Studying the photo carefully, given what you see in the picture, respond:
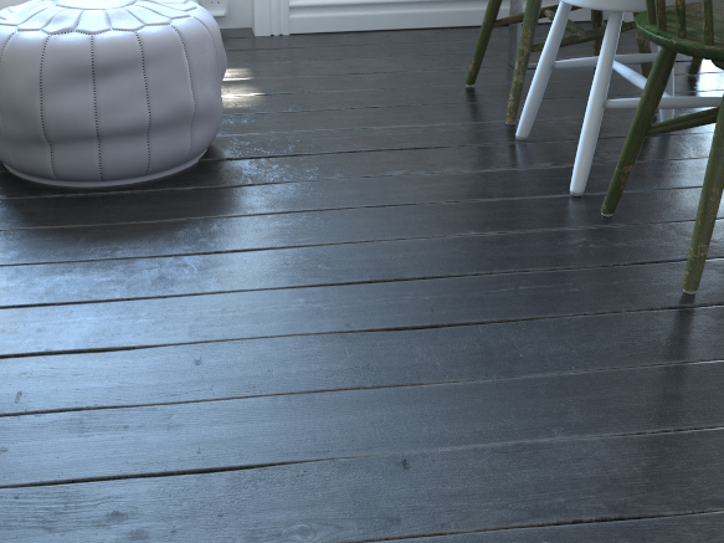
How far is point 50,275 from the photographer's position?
2.07 metres

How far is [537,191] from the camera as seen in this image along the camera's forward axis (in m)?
2.48

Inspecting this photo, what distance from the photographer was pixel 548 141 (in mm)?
2777

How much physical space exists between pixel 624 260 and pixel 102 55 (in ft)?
3.81

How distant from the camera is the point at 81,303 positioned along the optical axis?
197cm

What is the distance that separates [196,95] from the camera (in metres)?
2.46

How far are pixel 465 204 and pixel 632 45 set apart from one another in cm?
154

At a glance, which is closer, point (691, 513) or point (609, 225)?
point (691, 513)

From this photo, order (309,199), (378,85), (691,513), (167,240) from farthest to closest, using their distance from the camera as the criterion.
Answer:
(378,85) → (309,199) → (167,240) → (691,513)

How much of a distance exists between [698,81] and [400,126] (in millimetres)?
994

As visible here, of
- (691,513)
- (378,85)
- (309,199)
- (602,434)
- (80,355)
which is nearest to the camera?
(691,513)

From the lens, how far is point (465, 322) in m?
1.93

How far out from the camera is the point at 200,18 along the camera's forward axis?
252cm

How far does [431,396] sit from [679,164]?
1.20 meters

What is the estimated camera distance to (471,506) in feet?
4.89

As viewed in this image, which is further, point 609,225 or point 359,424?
point 609,225

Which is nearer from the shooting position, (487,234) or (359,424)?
(359,424)

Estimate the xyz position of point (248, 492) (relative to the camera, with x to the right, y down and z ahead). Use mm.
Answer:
(-152, 290, 1503)

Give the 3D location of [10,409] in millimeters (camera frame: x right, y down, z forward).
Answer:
(-530, 207, 1662)

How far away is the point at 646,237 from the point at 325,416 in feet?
2.97

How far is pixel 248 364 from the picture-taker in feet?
5.88

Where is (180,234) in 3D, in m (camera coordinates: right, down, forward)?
(-0.37, -0.08, 2.24)

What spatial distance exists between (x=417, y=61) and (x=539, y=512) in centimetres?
220
